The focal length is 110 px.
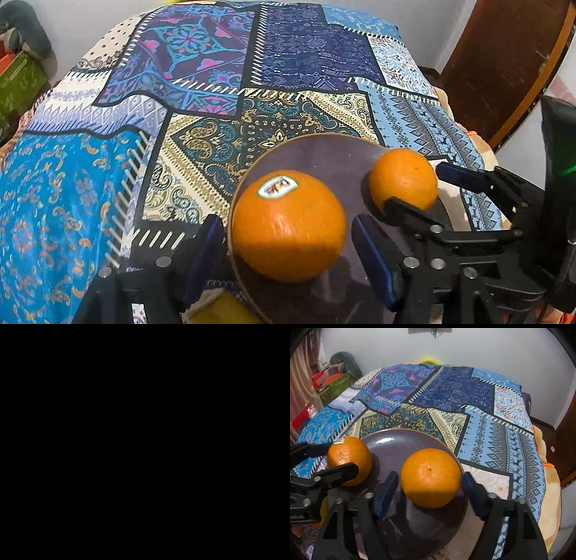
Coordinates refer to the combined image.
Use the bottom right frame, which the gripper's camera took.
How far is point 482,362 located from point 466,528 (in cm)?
122.1

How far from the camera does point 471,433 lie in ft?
0.620

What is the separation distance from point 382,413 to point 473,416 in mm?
204

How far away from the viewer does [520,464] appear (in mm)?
136

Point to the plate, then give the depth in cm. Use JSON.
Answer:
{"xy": [397, 444], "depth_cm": 16.7}

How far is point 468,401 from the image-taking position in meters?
0.229

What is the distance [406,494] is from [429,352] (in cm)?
118.7

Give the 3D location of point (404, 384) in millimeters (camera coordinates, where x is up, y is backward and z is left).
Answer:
(193, -299, 78)

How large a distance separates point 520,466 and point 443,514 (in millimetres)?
143

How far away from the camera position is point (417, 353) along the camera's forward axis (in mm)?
814

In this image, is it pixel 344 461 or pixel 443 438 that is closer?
pixel 344 461

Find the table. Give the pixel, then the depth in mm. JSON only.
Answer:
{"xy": [495, 435], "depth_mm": 182}

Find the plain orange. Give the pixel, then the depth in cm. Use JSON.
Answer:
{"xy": [430, 478], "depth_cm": 9.3}

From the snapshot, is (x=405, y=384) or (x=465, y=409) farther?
(x=405, y=384)

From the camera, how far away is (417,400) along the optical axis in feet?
0.841

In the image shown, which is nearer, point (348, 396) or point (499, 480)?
point (499, 480)

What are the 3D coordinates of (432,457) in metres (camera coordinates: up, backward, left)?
(-0.011, -0.105, -0.003)

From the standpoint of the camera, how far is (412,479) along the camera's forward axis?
97mm

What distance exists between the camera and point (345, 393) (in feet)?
0.962

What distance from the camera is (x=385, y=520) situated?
0.335 ft

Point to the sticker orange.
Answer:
(349, 460)
